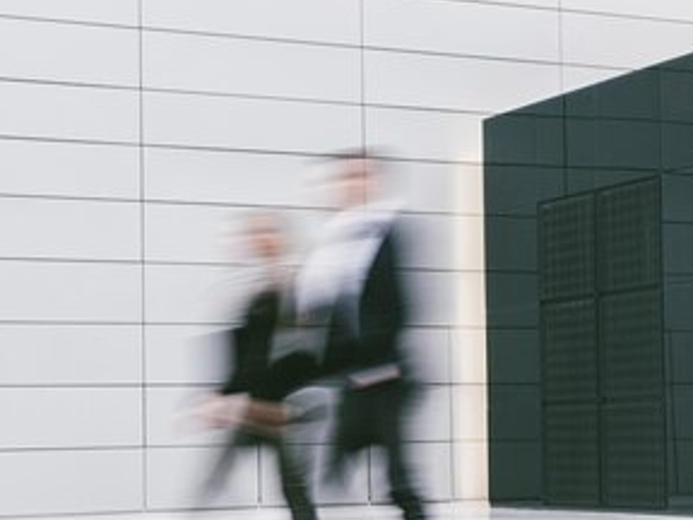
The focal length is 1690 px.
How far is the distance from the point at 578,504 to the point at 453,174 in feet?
13.7

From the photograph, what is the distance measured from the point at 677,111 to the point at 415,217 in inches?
157

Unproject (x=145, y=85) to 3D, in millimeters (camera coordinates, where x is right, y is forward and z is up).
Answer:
(-2130, 17999, 1850)

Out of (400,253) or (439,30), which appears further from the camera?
(439,30)

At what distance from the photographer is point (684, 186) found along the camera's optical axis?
15.9m

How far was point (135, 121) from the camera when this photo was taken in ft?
58.8

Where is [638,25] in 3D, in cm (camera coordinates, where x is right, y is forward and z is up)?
(357, 2057, 286)

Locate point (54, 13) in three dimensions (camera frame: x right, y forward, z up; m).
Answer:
(-3.04, 17.68, 2.57)

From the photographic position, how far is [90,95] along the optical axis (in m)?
17.7

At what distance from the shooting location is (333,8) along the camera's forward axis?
62.5ft

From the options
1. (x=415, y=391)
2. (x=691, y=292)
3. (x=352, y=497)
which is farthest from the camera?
(x=352, y=497)

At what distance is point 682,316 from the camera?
15864mm

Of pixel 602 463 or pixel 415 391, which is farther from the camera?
pixel 602 463

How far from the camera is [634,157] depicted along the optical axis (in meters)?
16.5

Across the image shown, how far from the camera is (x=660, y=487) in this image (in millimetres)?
16113

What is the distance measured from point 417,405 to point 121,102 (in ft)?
36.4

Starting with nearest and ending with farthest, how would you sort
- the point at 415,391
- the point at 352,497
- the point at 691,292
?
the point at 415,391, the point at 691,292, the point at 352,497

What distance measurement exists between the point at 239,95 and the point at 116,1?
1.66m

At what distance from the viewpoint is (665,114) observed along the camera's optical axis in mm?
16109

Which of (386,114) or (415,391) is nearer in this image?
(415,391)

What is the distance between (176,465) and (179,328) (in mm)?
1445

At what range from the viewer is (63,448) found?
1733 cm

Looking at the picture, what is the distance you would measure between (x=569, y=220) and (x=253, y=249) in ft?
33.2
